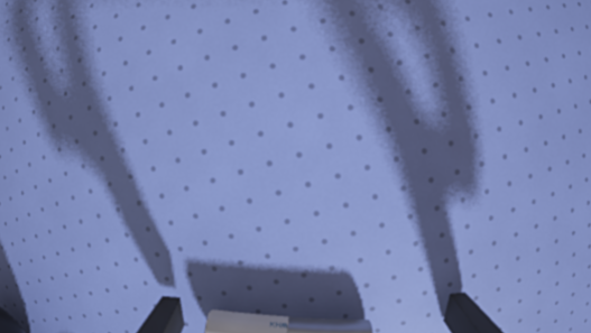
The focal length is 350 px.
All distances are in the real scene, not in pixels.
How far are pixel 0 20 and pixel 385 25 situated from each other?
0.151 metres

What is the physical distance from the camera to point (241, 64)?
97mm

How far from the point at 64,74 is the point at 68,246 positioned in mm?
62

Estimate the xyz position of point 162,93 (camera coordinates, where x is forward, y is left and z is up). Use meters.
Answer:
(0.099, 0.041, 0.022)

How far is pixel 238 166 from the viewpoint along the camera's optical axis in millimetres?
100

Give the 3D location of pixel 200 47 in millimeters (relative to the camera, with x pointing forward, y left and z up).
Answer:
(97, 28, 36)

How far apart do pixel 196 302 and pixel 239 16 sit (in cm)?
9.1

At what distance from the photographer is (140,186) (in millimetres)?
102

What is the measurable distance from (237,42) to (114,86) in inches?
1.67

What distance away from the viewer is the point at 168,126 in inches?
3.93

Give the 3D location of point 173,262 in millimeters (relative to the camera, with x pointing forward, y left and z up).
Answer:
(104, 40, -31)

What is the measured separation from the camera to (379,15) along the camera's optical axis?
0.093 metres

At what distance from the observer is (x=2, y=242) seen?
4.28 inches

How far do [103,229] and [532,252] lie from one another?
0.148 m

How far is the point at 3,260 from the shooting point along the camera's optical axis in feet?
0.359

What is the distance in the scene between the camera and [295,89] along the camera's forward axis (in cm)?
9.7

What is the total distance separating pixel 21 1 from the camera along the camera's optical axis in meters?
0.098
